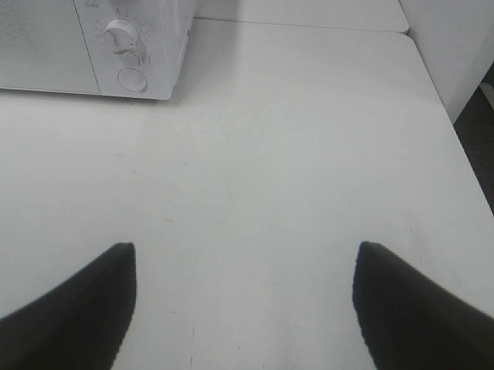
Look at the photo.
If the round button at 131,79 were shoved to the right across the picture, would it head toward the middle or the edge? The middle
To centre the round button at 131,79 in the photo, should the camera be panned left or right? Left
